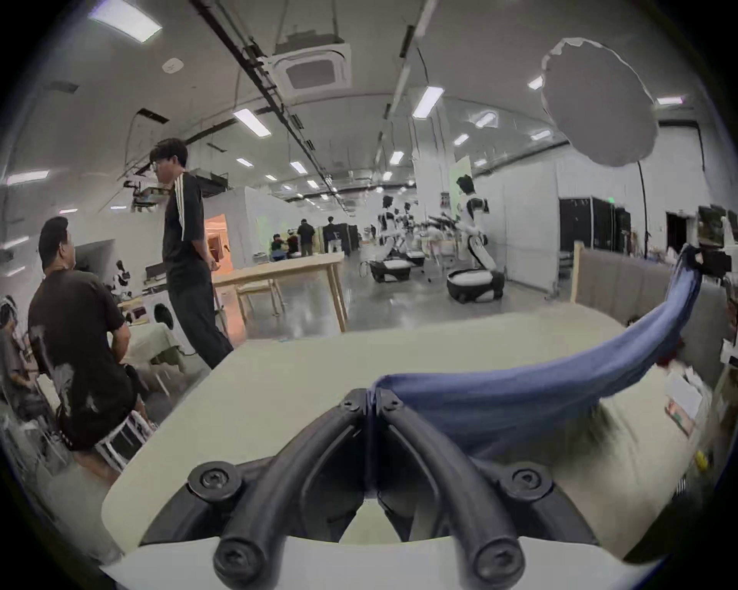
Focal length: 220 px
Q: I'm trying to figure out if the spot at [268, 235] or the spot at [325, 373] is closer to the camera. Which?
A: the spot at [325, 373]
Q: What depth would a depth sensor at the camera report for the spot at [278, 385]?
A: approximately 0.70 metres
Q: If you measured from the camera, would the spot at [250, 203] or the spot at [491, 204] be closer?
A: the spot at [491, 204]
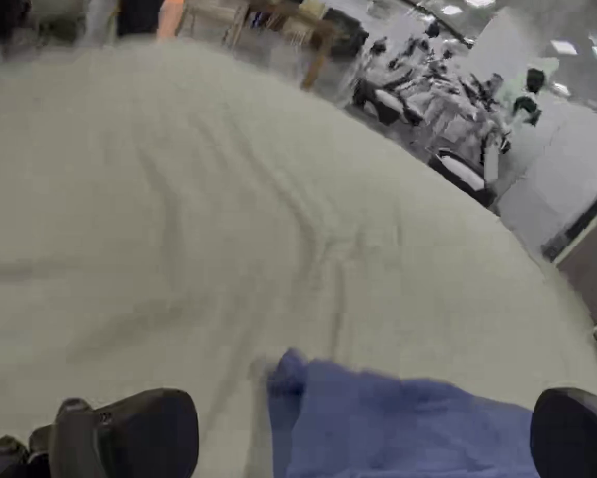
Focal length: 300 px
Q: I'm trying to figure out if the spot at [515, 200] or the spot at [223, 258] is closer to the camera. Which?
A: the spot at [223, 258]
Q: What depth would a depth sensor at the camera report for the spot at [165, 205]?
A: approximately 0.30 metres
Q: If you measured from the camera, would the spot at [580, 294] or the spot at [575, 377] be closer?
A: the spot at [575, 377]
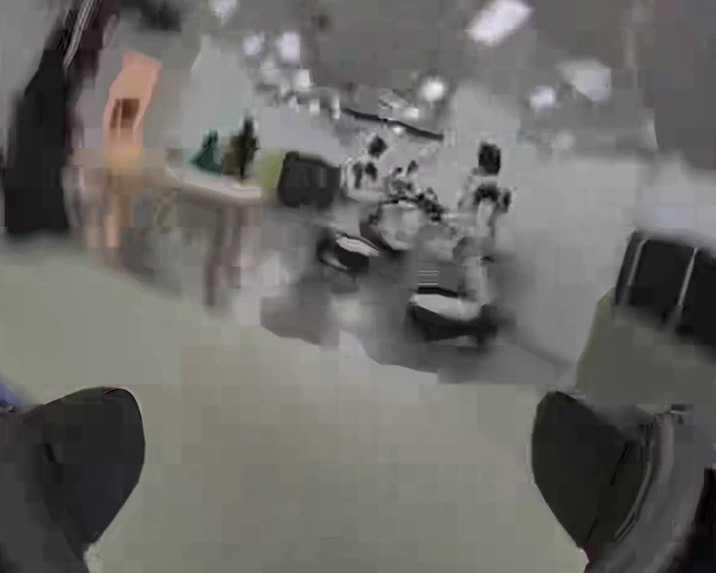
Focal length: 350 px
Q: I'm trying to figure out if the spot at [502, 346] or the spot at [543, 327] is closer to the camera. Which?
A: the spot at [502, 346]
Q: What depth would a depth sensor at the camera report for the spot at [362, 299]?
A: approximately 3.16 metres
Q: If you measured from the camera, would the spot at [367, 209] or the spot at [183, 358] be closer?
A: the spot at [183, 358]
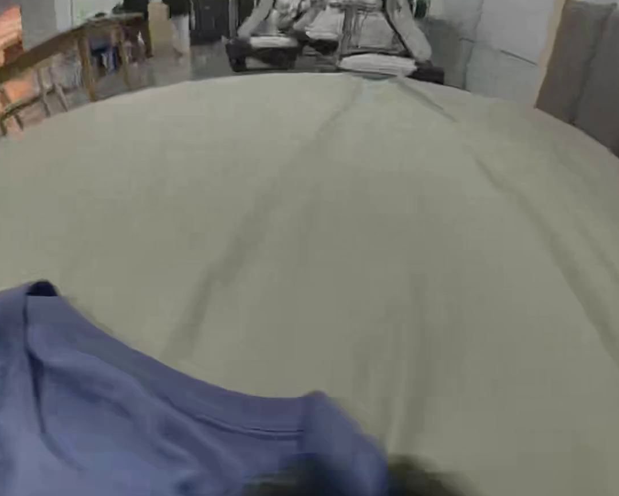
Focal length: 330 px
Q: I'm trying to figure out if the spot at [237, 73] or the spot at [428, 336] is closer to the camera. Which?
A: the spot at [428, 336]
Q: What depth would a depth sensor at the camera report for the spot at [567, 304]?
A: approximately 0.15 metres
Q: If you measured from the camera, would the spot at [178, 282] or the spot at [267, 203] be closer?
A: the spot at [178, 282]
